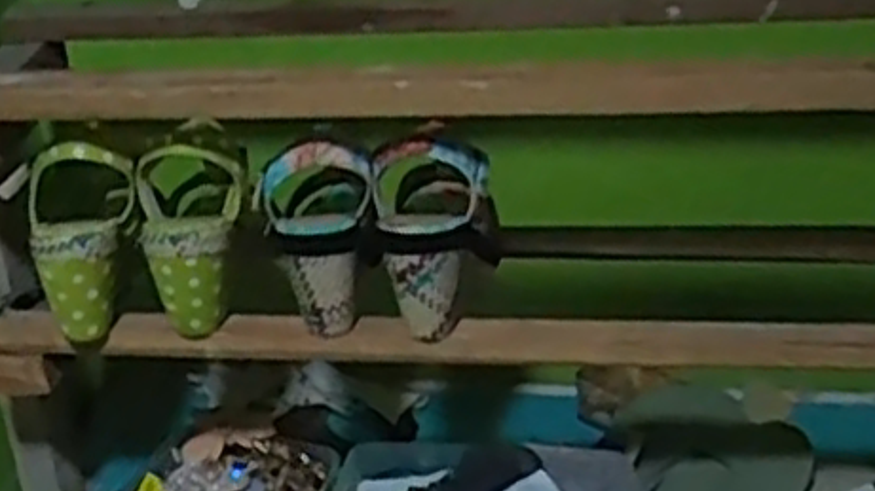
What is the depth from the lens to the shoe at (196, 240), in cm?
87.7
